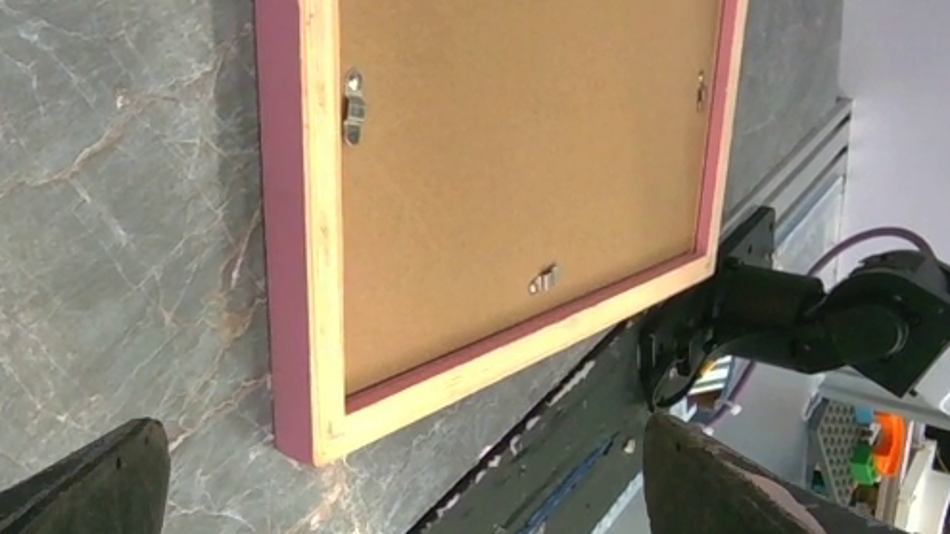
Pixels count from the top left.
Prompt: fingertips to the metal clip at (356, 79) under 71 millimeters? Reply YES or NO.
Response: NO.

